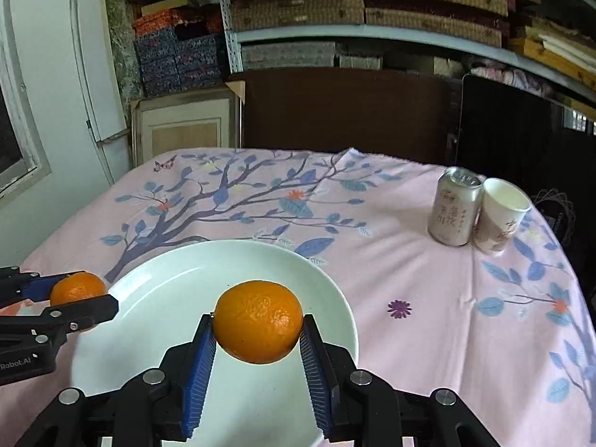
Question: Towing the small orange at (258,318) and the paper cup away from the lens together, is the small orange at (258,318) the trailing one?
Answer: yes

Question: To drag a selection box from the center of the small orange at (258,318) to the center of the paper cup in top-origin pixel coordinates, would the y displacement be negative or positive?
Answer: negative

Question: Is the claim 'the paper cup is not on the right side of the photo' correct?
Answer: no

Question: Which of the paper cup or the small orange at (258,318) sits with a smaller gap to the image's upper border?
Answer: the paper cup

